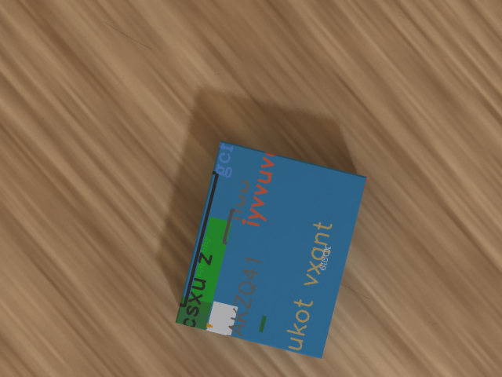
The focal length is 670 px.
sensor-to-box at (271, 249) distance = 31.0 centimeters
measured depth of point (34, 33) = 33.5 centimeters
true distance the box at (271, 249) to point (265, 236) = 0.6 centimeters
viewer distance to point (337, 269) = 31.0 centimeters
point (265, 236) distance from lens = 31.0 centimeters
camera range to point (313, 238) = 31.0 centimeters
